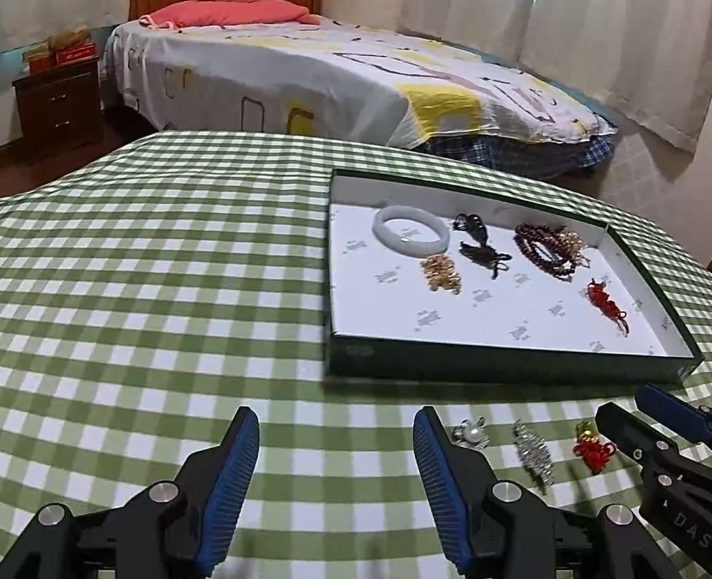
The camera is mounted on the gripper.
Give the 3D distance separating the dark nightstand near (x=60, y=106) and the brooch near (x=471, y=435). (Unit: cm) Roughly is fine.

217 cm

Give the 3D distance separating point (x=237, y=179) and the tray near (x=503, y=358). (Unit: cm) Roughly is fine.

31 cm

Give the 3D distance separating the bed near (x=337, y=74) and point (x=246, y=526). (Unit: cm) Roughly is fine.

68 cm

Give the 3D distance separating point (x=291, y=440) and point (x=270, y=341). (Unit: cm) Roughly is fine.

7 cm

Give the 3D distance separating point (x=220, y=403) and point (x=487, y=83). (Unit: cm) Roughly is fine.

107 cm

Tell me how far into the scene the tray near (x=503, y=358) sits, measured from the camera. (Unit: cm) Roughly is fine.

21 cm

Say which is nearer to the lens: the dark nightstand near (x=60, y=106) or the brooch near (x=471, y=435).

the brooch

